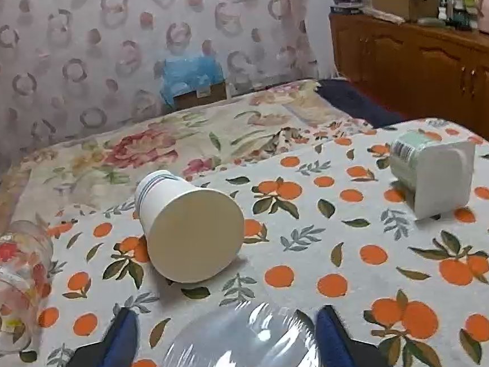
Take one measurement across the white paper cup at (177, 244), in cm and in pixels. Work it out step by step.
Real span ≈ 6.7 cm
Opposite edges: (165, 278), (200, 187)
Span in the image = √((200 - 165)² + (278 - 187)²) = 97 px
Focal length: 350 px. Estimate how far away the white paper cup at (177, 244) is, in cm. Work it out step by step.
Distance from the camera = focal length · real span / span in the image = 350 · 6.7 / 97 = 24.2 cm
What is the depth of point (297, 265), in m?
0.25
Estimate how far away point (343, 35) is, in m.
1.89
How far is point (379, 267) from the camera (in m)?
0.23
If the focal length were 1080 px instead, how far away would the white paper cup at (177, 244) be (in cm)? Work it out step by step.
Distance from the camera = focal length · real span / span in the image = 1080 · 6.7 / 97 = 74.6 cm
